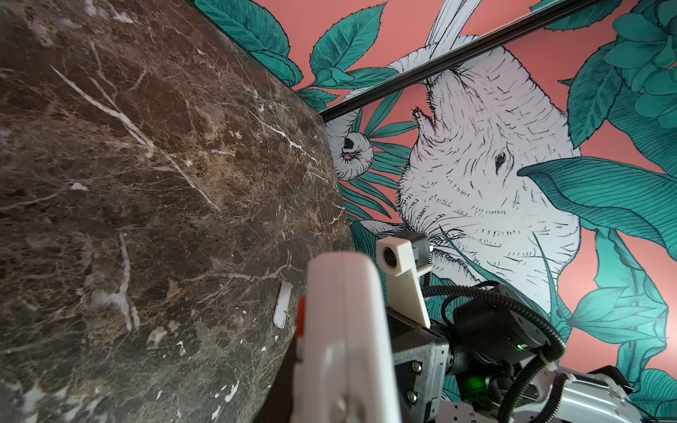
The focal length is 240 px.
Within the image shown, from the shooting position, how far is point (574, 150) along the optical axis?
63.1 cm

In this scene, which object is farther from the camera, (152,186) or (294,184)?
(294,184)

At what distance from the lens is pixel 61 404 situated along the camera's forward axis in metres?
0.141

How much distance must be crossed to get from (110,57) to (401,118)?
2.396 feet

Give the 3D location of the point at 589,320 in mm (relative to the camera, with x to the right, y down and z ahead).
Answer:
(684, 291, 629)

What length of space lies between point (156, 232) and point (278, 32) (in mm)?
438

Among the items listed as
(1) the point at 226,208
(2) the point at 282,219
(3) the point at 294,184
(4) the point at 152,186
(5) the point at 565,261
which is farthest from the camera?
(5) the point at 565,261

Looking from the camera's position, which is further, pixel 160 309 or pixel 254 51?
pixel 254 51

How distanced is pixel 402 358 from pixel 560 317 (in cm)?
75.9

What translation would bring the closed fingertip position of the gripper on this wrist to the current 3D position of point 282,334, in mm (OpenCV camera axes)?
(-69, 124, 244)

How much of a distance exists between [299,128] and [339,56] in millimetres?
202

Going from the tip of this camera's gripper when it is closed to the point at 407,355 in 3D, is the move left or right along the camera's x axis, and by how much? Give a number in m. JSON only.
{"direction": "right", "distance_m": 0.061}

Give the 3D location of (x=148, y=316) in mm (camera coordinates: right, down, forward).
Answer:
(-149, 86, 193)

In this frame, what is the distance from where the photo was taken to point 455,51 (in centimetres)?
71.1

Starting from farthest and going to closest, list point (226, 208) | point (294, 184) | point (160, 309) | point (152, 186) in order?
point (294, 184), point (226, 208), point (152, 186), point (160, 309)

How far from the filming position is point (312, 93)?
725 mm

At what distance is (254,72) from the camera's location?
45.4 centimetres

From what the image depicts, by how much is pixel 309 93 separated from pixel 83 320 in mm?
681

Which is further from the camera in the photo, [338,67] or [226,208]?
[338,67]

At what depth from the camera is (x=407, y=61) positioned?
0.699m

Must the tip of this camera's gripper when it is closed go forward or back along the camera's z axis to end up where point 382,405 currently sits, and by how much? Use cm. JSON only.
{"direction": "back", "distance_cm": 4.8}

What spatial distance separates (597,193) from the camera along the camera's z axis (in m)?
0.614

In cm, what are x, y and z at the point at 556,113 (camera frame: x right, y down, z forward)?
(61.3, -22.9, 64.5)

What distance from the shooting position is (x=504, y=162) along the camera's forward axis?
0.688 metres

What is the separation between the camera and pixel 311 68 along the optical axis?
2.007 ft

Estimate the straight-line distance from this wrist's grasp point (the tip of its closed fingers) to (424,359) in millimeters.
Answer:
141

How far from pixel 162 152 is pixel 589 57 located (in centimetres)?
97.9
